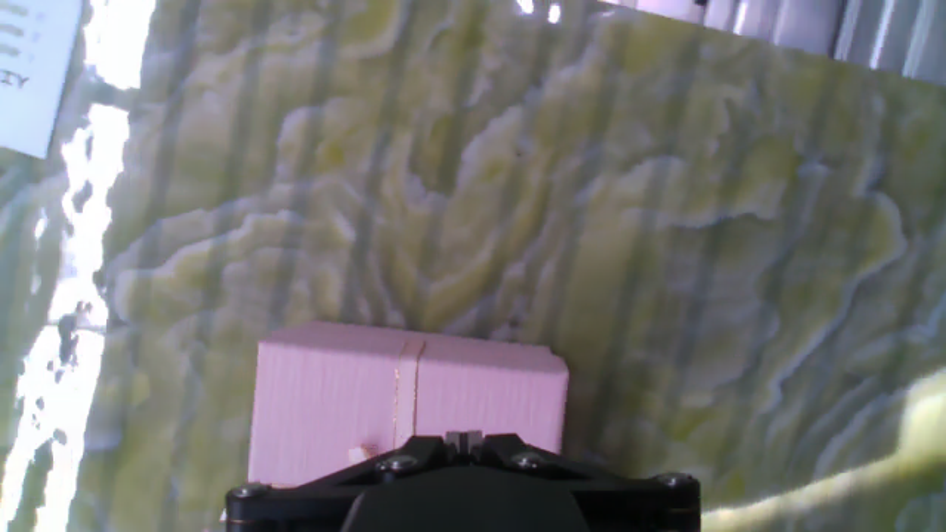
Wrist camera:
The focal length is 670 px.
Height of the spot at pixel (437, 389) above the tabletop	3 in
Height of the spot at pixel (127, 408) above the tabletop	0 in
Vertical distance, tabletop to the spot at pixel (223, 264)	0 in
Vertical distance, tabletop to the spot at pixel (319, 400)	3 in
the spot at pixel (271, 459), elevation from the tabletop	3 in
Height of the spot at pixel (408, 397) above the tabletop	3 in
